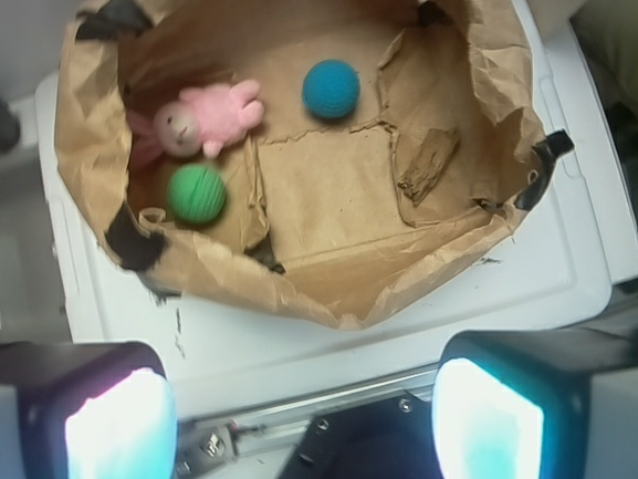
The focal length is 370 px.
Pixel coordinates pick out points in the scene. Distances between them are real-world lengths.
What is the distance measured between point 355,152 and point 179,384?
22.0cm

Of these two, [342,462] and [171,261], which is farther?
[342,462]

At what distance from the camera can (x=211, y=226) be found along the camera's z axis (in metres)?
0.269

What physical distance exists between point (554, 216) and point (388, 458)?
0.691 ft

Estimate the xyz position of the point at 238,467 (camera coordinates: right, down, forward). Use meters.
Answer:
(-0.060, 0.173, 0.267)

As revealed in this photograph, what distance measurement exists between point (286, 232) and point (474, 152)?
5.91 inches

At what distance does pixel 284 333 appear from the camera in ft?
0.879

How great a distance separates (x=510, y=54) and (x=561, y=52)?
0.147m

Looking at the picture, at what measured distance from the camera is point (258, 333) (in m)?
0.268

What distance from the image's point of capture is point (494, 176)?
0.256 metres

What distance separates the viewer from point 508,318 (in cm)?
27.0

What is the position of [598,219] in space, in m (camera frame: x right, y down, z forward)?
(0.211, -0.015, 0.275)

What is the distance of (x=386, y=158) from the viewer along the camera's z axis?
27.9cm

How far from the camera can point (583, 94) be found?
280 millimetres

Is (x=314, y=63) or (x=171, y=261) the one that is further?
(x=314, y=63)

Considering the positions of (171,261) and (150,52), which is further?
(150,52)

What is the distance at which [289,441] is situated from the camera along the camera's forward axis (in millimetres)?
266
